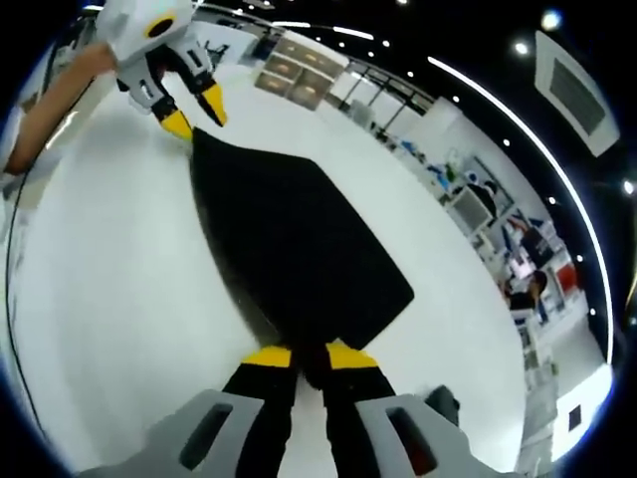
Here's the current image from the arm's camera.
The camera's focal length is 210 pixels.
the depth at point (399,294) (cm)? 21.1
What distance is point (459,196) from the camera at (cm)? 175.7
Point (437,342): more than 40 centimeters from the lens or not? no
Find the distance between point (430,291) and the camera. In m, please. 0.264
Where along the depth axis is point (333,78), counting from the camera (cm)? 50.9
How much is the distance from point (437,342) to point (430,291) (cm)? 8.2
